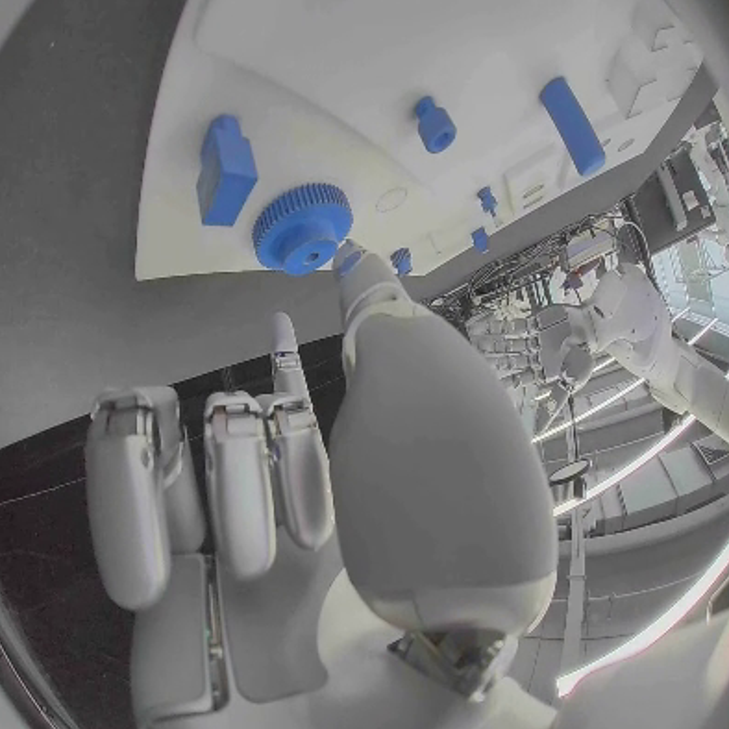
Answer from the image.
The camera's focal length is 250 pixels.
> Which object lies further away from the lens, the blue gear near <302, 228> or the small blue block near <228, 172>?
the blue gear
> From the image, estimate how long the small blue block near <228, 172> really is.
3.1 cm
